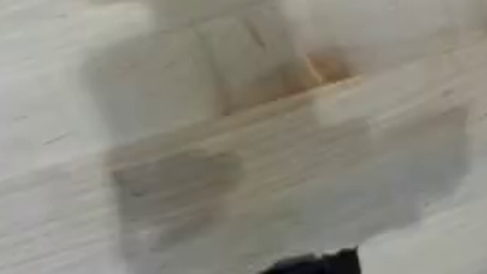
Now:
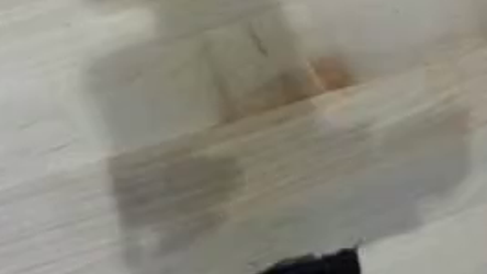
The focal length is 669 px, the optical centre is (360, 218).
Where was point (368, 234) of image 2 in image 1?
[367, 230]
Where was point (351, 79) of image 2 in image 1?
[350, 72]
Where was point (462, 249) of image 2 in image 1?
[460, 242]
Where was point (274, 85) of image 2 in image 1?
[272, 77]
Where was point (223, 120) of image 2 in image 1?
[220, 112]
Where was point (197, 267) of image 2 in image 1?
[196, 261]
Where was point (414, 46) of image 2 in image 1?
[412, 39]
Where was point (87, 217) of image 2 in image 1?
[83, 210]
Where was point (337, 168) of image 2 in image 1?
[335, 161]
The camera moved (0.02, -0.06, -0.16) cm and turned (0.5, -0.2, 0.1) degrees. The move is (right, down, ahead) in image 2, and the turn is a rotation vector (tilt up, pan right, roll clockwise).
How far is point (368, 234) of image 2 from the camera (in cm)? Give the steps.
Same point in image 1: (367, 230)
Lens distortion: small
Without the rotation = (367, 230) rotated by (-0.5, 0.2, -0.1) degrees = (369, 236)
Shift in y = 236 - 234 = 2 px, too small to triangulate
Depth ~ 38.9 cm
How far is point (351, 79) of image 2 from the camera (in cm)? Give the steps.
Same point in image 1: (350, 72)
Lens distortion: small
Without the rotation = (350, 72) rotated by (-0.5, 0.2, -0.1) degrees = (352, 78)
Shift in x = 352 - 351 = 1 px, too small to triangulate
Depth ~ 36.2 cm
